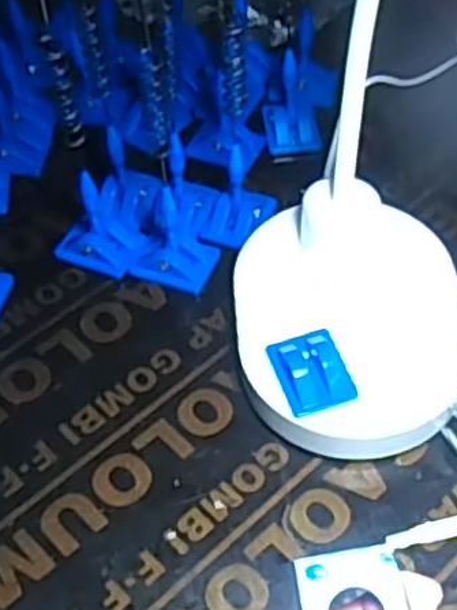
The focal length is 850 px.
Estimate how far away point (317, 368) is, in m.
0.407
